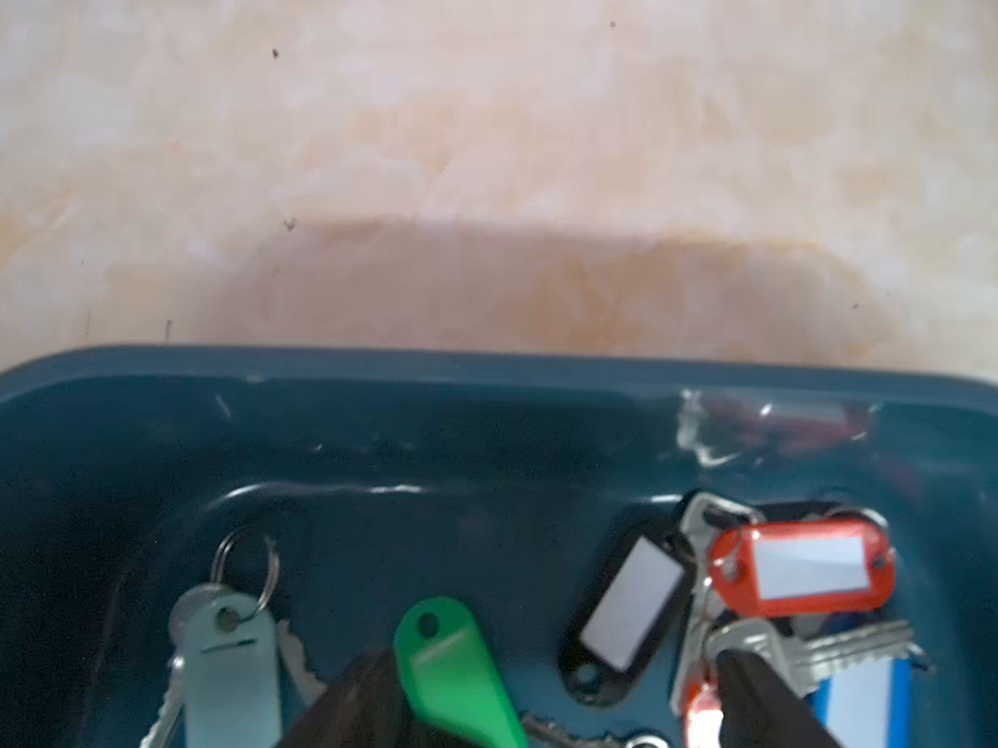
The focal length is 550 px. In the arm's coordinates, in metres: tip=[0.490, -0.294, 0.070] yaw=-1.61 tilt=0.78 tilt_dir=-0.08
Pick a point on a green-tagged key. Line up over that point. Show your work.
Green-tagged key: at (449, 678)
Going straight down, the gripper lands at: (545, 641)
Offset right in the picture ≈ -0.025 m
Offset up in the picture ≈ -0.007 m
Picture right, in the arm's axes = (cos(yaw), sin(yaw)) = (cos(-1.61), sin(-1.61)) = (-0.039, -0.999)
Picture up, in the arm's axes = (-sin(yaw), cos(yaw)) = (0.999, -0.039)
Move = offset right × picture right + offset up × picture up = -0.025 × (-0.039, -0.999) + (-0.007) × (0.999, -0.039) = (-0.006, 0.025) m
New position = tip + move = (0.490, -0.294) + (-0.006, 0.025) = (0.484, -0.269) m
Length of the move = √((-0.006)² + 0.025²) = 0.026 m
Lined up before the move (within 0.02 m)? 0.026 ≥ 0.02, so no
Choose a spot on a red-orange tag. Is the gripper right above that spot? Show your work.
Red-orange tag: at (783, 567)
Going straight down, the gripper lands at: (545, 641)
Offset right in the picture ≈ 0.064 m
Offset up in the picture ≈ 0.018 m
Picture right, in the arm's axes = (cos(yaw), sin(yaw)) = (cos(-1.61), sin(-1.61)) = (-0.039, -0.999)
Picture up, in the arm's axes = (-sin(yaw), cos(yaw)) = (0.999, -0.039)
Move = offset right × picture right + offset up × picture up = 0.064 × (-0.039, -0.999) + 0.018 × (0.999, -0.039) = (0.015, -0.065) m
New position = tip + move = (0.490, -0.294) + (0.015, -0.065) = (0.505, -0.359) m
Length of the move = √(0.015² + (-0.065)²) = 0.067 m
Lined up (within 0.02 m)? 0.067 ≥ 0.02, so no
